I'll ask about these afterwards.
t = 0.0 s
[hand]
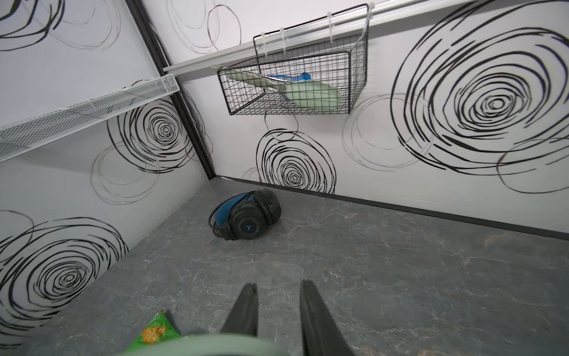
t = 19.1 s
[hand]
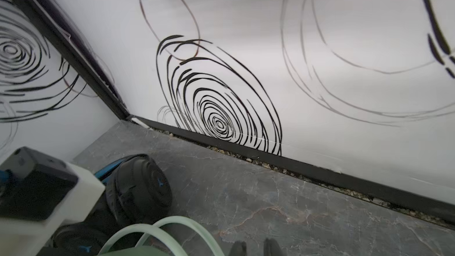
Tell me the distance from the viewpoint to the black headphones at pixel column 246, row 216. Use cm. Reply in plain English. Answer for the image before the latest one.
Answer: In camera coordinates, the black headphones at pixel column 246, row 216 has a depth of 51.1 cm.
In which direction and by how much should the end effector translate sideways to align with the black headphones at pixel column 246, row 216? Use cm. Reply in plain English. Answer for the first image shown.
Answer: I need to move sideways to line up with the black headphones at pixel column 246, row 216, and the move is 7.7 cm left.
